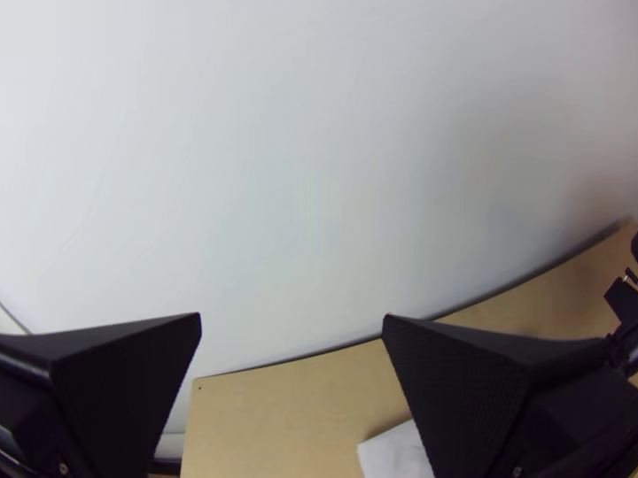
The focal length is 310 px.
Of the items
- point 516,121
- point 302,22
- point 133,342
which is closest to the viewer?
point 133,342

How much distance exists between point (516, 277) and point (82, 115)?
0.805m

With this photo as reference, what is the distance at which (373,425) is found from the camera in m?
0.423

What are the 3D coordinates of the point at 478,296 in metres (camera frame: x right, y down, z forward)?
(0.330, 0.117, 0.564)

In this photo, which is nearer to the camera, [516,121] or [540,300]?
[516,121]

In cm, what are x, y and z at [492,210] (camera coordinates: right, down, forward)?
(28.6, -4.7, 44.6)

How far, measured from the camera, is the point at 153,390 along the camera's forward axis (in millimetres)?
65

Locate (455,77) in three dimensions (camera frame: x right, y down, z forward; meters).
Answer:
(0.177, -0.203, 0.321)

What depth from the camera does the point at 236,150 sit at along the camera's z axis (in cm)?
34.6

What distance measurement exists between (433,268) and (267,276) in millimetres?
278

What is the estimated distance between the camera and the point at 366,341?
1.922 feet

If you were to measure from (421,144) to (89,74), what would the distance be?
432 millimetres

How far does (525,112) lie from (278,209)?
0.397m

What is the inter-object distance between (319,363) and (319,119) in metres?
0.432

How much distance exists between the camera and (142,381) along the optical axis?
0.199 feet

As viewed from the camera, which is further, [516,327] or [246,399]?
[246,399]

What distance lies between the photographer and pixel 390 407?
17.32 inches

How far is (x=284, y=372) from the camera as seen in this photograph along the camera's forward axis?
1.817 feet

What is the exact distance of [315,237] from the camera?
0.430 meters

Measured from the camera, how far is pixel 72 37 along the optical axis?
0.713 ft

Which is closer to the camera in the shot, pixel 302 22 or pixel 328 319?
pixel 302 22

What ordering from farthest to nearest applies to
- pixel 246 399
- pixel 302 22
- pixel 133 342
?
pixel 246 399, pixel 302 22, pixel 133 342

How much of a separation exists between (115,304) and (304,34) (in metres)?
0.523
